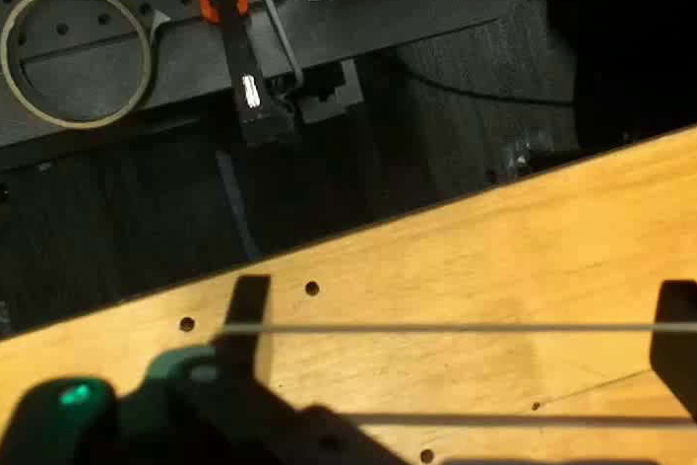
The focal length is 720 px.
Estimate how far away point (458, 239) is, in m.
0.451
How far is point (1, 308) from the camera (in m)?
1.201
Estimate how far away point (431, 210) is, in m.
0.447
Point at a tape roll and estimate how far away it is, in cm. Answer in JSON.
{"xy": [13, 73], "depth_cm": 40.6}
